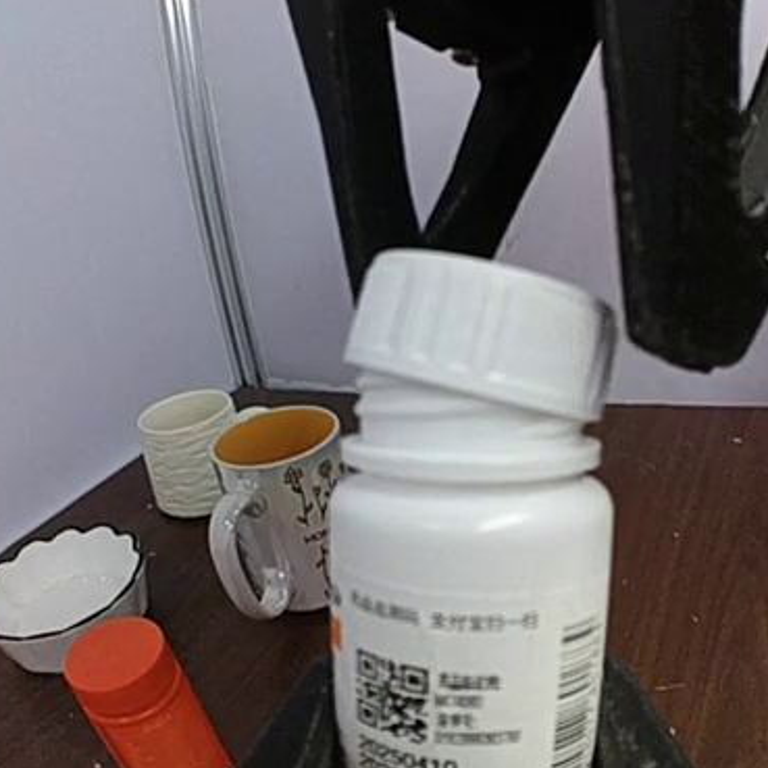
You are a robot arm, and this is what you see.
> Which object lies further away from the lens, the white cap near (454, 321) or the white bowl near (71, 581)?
the white bowl
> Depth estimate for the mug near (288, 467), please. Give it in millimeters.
about 400 millimeters
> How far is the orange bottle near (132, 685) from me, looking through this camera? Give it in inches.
about 9.8 inches
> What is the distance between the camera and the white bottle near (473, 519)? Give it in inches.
about 2.5 inches
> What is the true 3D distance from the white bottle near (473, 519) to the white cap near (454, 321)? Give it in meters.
about 0.019 meters
